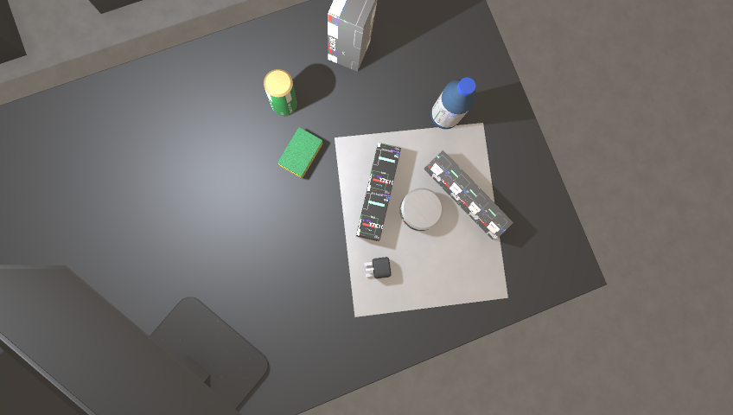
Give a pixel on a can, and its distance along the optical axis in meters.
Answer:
[280,92], 0.999 meters

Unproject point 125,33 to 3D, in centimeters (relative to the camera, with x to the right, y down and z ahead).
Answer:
(-90.4, -65.4, 205.2)

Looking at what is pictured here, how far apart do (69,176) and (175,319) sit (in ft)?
1.167

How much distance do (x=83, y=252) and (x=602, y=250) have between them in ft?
5.813

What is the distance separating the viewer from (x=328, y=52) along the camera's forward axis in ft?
3.638

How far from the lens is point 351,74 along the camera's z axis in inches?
45.27

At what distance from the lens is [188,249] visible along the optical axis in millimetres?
1089

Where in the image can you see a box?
[468,195]

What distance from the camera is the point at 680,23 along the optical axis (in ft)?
7.231

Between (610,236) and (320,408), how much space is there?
1262mm

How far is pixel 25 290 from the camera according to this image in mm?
758

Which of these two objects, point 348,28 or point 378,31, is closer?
point 348,28

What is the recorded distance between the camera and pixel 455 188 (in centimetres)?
109.6

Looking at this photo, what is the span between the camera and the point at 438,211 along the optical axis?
3.589ft

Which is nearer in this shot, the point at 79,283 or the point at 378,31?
the point at 79,283

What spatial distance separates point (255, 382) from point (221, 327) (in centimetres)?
12.6

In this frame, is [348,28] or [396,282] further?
[396,282]

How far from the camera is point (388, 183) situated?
108.9 cm

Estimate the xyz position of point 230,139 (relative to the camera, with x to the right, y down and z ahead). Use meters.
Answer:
(-0.279, -0.139, 1.118)
